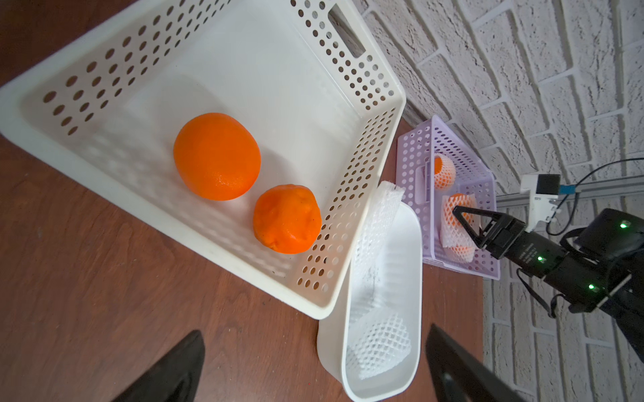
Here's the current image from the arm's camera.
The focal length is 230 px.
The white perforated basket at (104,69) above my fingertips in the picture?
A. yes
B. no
A.
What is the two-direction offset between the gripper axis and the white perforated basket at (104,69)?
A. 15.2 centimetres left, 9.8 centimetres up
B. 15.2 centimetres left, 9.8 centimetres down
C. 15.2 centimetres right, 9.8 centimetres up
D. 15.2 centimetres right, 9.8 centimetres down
A.
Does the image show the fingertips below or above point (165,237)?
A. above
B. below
B.
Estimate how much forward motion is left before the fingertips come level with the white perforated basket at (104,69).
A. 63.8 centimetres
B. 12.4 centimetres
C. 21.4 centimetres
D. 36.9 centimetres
B.
